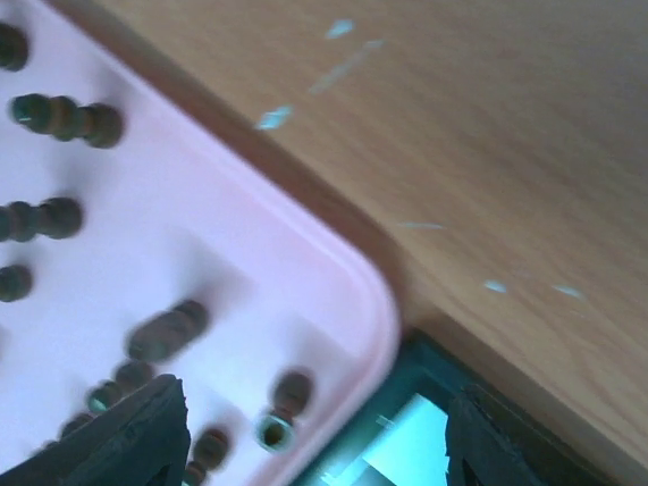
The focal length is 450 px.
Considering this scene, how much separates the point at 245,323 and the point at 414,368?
0.07 metres

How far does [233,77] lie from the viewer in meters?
0.16

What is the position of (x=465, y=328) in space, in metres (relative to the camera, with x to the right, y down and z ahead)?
(0.052, 0.031, 0.163)

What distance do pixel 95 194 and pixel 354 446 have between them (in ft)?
0.46

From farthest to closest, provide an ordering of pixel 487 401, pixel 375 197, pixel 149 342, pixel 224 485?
pixel 224 485, pixel 375 197, pixel 149 342, pixel 487 401

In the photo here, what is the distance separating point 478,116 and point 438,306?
0.07 metres

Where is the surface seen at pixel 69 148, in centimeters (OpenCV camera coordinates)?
(-10.2, -3.8, 17.5)

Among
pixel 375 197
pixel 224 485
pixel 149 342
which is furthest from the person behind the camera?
pixel 224 485

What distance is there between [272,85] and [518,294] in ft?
0.38

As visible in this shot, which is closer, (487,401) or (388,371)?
(487,401)

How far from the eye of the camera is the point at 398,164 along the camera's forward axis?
0.522 feet

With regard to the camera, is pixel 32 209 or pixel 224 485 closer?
pixel 32 209

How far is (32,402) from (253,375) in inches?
4.18

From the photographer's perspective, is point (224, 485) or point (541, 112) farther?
point (224, 485)

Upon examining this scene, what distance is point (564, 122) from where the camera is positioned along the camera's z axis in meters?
0.15

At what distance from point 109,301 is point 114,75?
90 millimetres

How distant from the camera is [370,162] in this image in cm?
16.1

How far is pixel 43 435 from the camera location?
0.643 feet

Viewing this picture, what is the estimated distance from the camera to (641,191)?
0.485ft

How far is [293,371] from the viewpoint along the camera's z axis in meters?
0.17

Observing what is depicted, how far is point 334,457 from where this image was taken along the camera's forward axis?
0.16 metres

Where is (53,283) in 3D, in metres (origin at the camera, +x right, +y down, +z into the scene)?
(-0.115, 0.017, 0.185)

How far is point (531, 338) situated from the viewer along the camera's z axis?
0.16 metres
